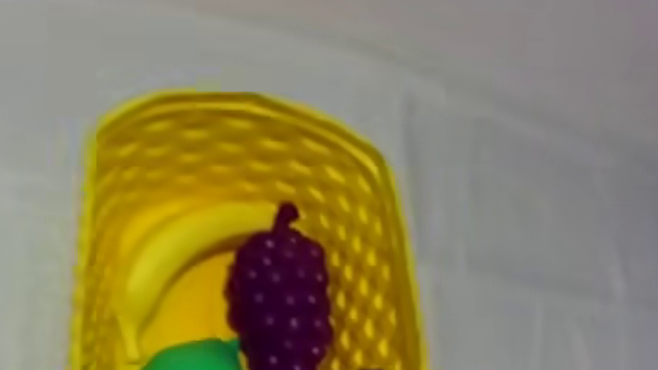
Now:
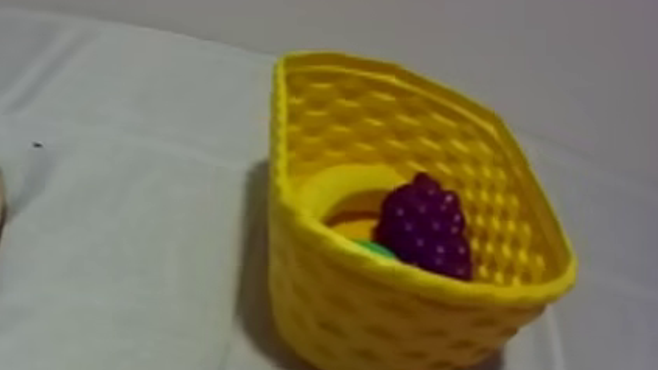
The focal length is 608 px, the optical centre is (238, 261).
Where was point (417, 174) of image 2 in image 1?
[280, 210]
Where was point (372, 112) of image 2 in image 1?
[227, 138]
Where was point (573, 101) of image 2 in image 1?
[502, 44]
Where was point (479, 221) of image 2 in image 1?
[348, 274]
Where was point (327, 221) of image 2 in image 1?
[173, 277]
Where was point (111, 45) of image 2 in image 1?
out of view
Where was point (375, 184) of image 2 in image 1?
[230, 225]
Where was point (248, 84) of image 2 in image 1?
[103, 54]
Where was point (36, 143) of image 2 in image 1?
out of view
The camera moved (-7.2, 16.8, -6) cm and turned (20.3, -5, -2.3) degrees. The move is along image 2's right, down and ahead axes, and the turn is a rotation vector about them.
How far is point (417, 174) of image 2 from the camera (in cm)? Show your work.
Same point in image 1: (280, 210)
Lens distortion: too large to triangulate
Depth ~ 42.5 cm
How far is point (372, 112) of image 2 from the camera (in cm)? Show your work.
Same point in image 1: (227, 138)
Lens distortion: too large to triangulate
Depth ~ 42.9 cm
